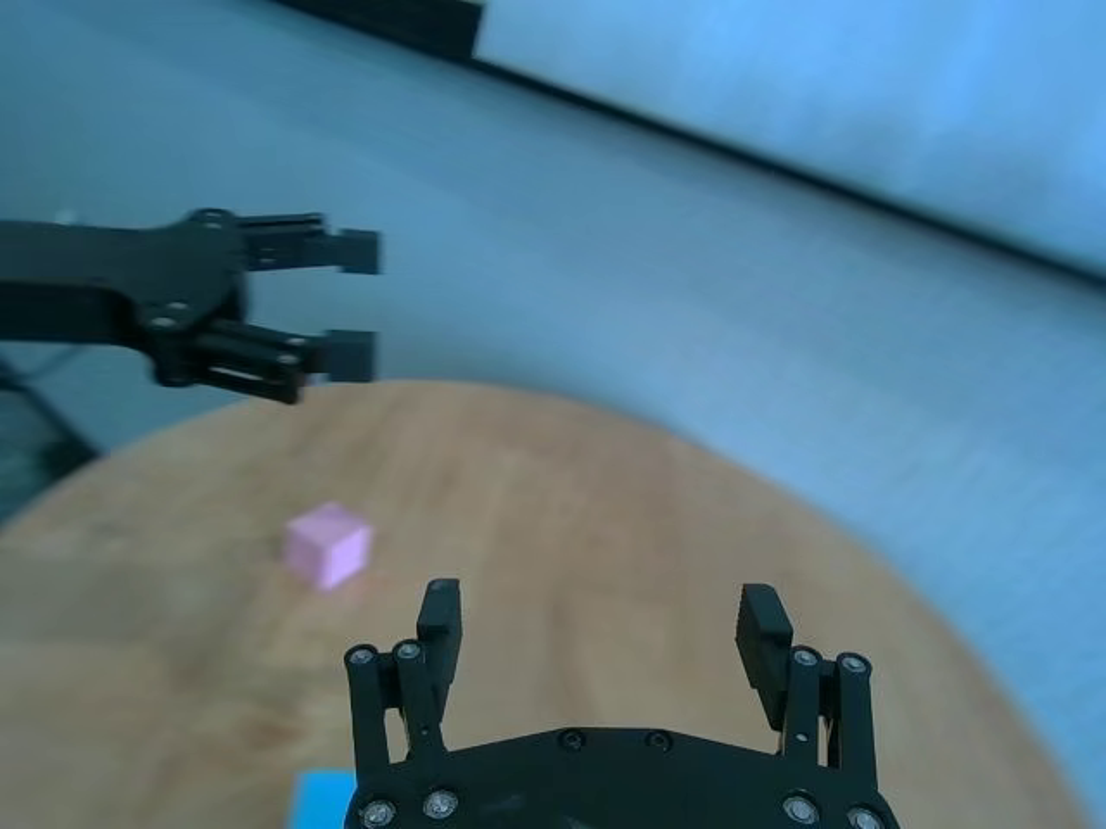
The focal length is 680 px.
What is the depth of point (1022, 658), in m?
0.524
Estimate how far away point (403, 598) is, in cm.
37.6
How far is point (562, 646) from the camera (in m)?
0.376
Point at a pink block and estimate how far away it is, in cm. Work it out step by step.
Position in the image: (329, 539)
Edges: (290, 569), (361, 520)
Size in the image = √((361 - 290)² + (569 - 520)²) = 86 px
True size ≈ 4.6 cm
Depth = focal length × true size / size in the image = 680 × 4.6 / 86 = 36.4 cm
